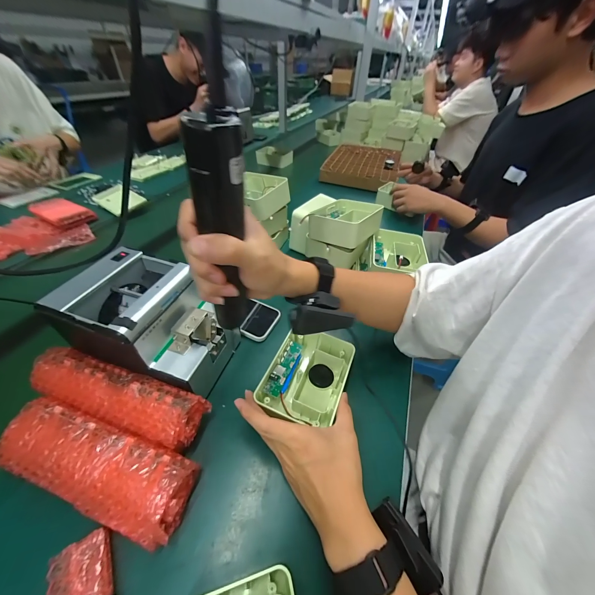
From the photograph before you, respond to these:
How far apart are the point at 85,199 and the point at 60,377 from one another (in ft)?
2.526

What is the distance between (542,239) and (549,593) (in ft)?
0.824

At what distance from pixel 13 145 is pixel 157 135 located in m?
0.622

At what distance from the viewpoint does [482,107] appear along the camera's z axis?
1.605m

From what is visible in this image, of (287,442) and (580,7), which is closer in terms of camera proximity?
(287,442)

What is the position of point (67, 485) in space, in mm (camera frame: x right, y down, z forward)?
(-230, 188, 250)

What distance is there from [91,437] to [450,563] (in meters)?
0.381

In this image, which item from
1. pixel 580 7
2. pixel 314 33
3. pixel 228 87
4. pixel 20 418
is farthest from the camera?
pixel 228 87

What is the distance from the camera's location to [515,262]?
0.764ft

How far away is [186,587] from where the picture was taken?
0.235 metres

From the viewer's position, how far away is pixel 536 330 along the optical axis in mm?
208

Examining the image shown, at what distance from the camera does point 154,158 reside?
41.96 inches

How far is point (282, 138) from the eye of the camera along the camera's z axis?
5.025 feet

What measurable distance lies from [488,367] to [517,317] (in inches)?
2.31

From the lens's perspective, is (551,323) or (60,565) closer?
(551,323)

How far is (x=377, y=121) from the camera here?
1.243 metres

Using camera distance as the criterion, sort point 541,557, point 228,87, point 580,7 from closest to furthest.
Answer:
point 541,557 < point 580,7 < point 228,87

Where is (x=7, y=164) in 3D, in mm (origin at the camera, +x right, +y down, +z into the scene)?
(-854, -390, 736)

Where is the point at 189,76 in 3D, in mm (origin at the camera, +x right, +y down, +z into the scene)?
(-579, -1184, 1338)

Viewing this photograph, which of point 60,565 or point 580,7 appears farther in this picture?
point 580,7

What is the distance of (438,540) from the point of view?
0.879ft

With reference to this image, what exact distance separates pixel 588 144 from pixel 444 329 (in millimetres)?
616

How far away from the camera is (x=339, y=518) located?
23.8 centimetres
